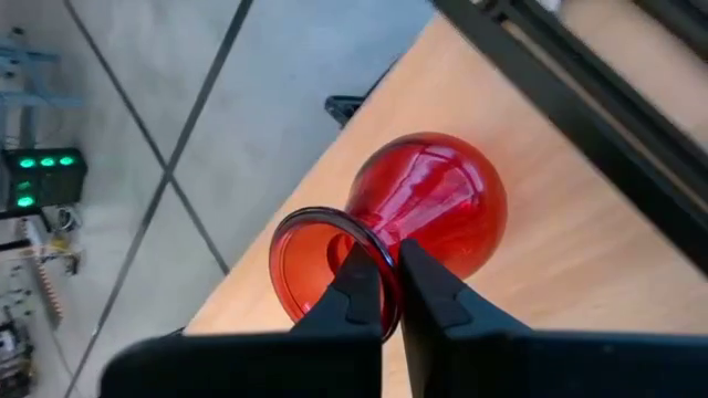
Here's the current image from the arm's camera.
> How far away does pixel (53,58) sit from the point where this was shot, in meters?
2.955
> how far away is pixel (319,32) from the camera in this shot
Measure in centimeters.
139.4
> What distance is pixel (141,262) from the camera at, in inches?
104.4
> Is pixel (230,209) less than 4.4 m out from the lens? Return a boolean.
true
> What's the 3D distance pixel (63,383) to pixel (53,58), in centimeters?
388.4
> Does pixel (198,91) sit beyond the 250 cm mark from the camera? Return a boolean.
false
